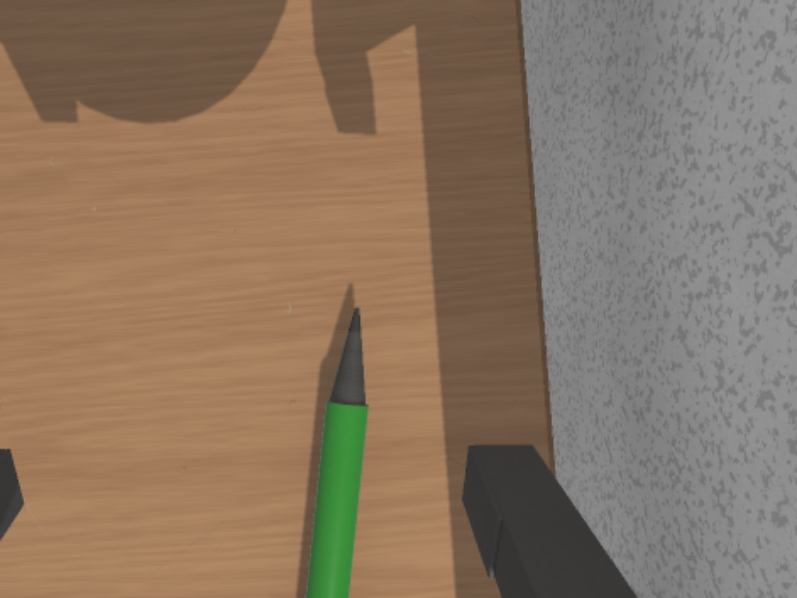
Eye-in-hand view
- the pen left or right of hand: Right
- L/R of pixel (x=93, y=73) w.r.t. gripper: Left
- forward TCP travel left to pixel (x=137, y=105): 4 inches
